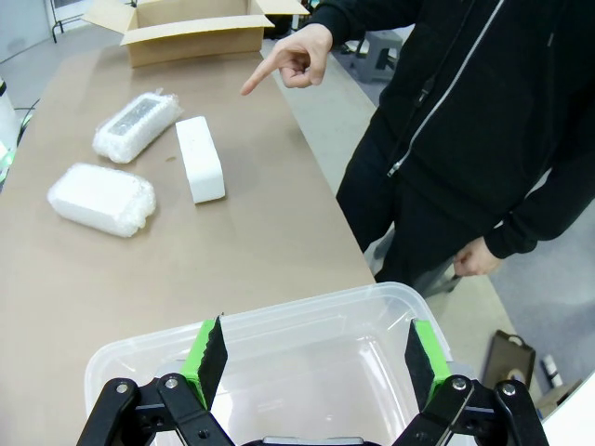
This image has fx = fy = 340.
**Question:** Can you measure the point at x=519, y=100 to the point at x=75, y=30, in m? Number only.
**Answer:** 4.10

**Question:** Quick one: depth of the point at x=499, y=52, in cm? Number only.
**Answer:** 35

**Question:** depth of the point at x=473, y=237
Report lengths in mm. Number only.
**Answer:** 576

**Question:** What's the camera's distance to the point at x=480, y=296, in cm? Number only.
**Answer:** 146

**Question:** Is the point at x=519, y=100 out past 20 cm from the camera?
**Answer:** yes

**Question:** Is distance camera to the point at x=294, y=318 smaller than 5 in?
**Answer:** no

